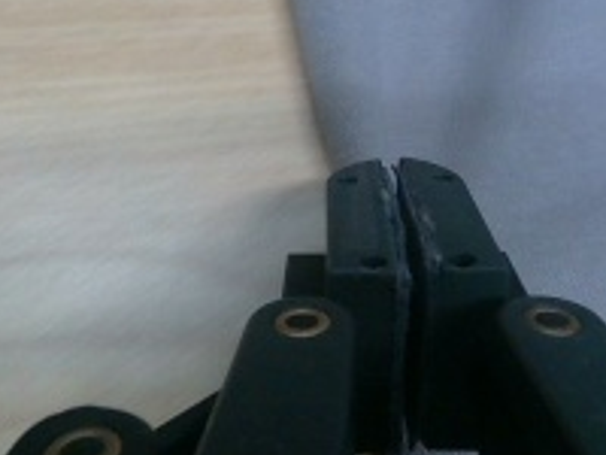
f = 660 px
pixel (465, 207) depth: 87 millimetres
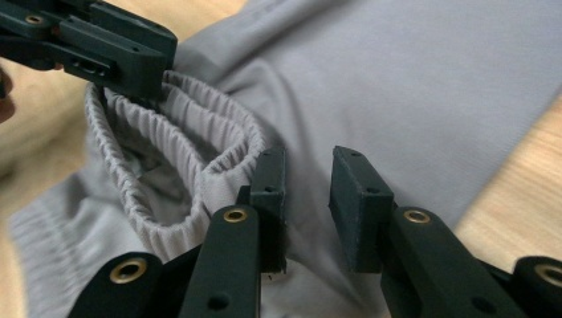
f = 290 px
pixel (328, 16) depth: 207 millimetres
